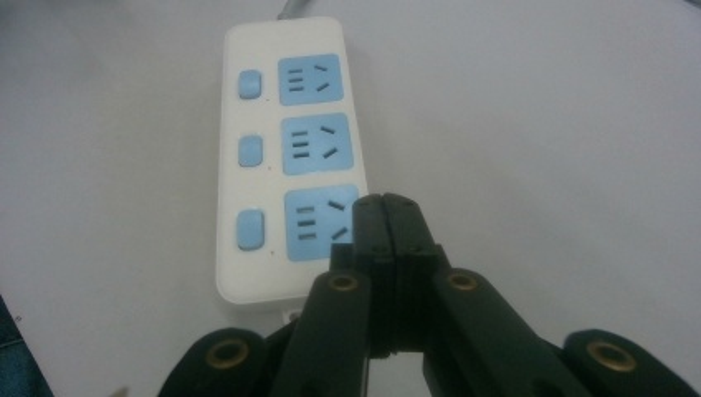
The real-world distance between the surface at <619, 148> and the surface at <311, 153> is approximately 18 centimetres.
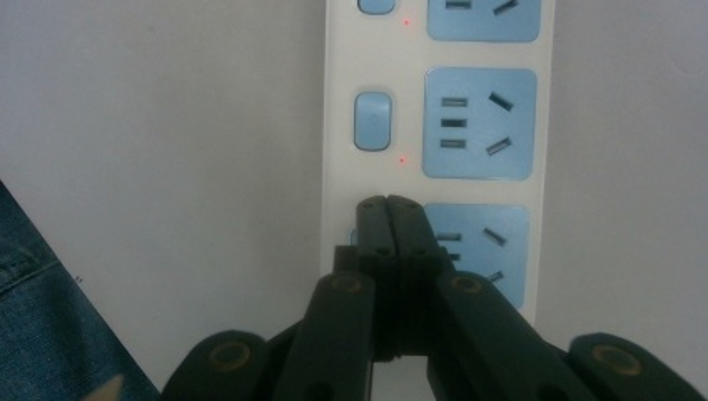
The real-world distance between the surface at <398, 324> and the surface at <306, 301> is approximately 8 centimetres.
